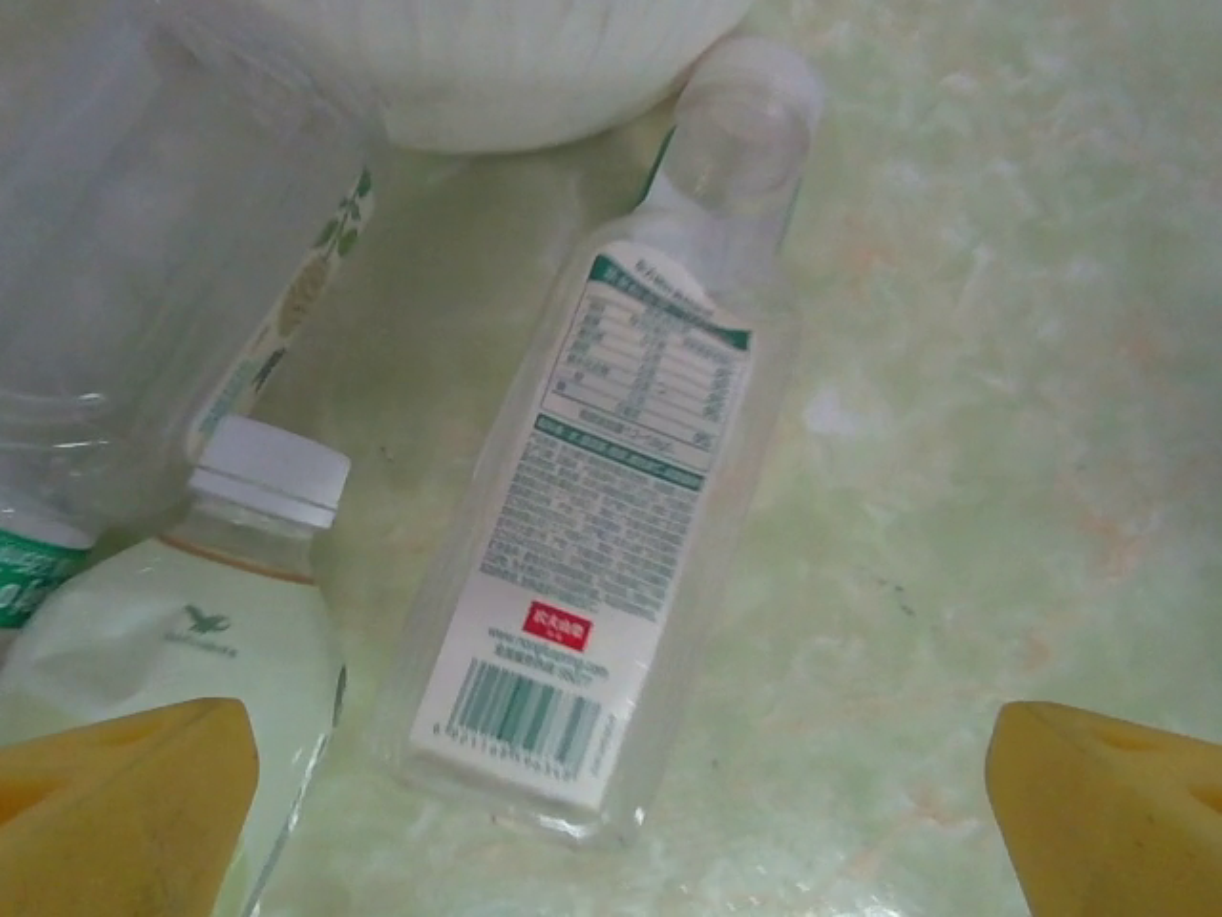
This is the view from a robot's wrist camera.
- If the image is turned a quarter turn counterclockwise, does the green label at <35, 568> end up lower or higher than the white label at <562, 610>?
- Lower
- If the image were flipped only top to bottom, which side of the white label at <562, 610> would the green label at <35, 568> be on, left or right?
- Left
